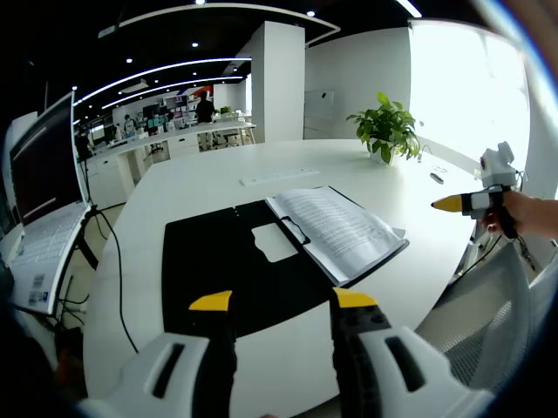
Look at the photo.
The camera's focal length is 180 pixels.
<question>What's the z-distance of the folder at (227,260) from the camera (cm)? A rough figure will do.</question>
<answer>Estimated at 29 cm.</answer>
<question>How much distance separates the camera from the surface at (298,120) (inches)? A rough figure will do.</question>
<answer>It's 111 in away.</answer>
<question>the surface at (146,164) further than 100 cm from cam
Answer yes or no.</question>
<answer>Yes</answer>
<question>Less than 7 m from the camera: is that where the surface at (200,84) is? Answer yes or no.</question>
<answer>Yes</answer>
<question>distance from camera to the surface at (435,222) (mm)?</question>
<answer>409 mm or so.</answer>
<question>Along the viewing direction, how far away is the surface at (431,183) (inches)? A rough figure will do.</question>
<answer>About 27 in.</answer>
